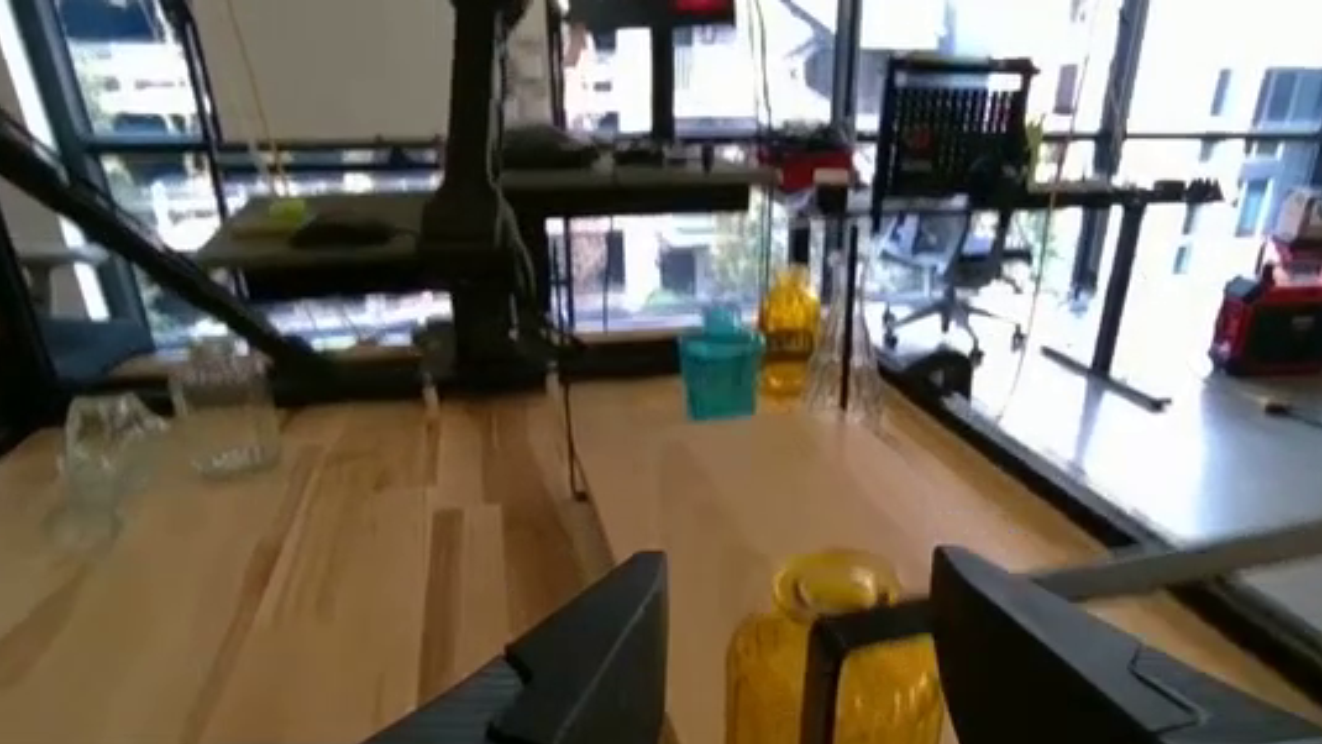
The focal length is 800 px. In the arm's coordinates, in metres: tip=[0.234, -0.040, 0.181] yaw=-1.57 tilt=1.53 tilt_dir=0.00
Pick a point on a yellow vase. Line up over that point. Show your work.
Yellow vase: pixel (841, 579)
Where the gripper would land: below the image
Error right in the image ≈ 0.022 m
Error up in the image ≈ 0.100 m
Image right, in the arm's axes = (cos(yaw), sin(yaw)) = (cos(-1.57), sin(-1.57)) = (0.001, -1.000)
Image up, in the arm's axes = (-sin(yaw), cos(yaw)) = (1.000, 0.001)
Move = error right * image right + error up * image up = 0.022 * (0.001, -1.000) + 0.100 * (1.000, 0.001) = (0.100, -0.022) m
Goal = tip + move = (0.234, -0.040) + (0.100, -0.022) = (0.334, -0.062) m
Length of the move = sqrt(0.100^2 + (-0.022)^2) = 0.102 m
Lined up to begin with (within 0.02 m)? 0.102 >= 0.02, so no
